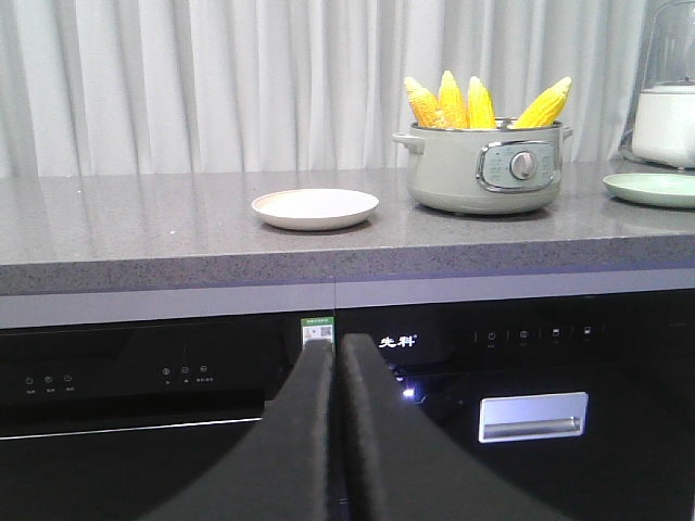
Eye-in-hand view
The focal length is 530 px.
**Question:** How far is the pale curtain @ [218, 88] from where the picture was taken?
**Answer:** I'd estimate 121.0 centimetres.

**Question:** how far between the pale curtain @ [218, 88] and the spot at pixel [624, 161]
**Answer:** Best guess: 97.8 centimetres.

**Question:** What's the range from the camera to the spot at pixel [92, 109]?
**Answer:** Somewhere near 120.0 centimetres.

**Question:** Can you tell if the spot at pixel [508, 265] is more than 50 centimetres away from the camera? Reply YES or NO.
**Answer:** YES

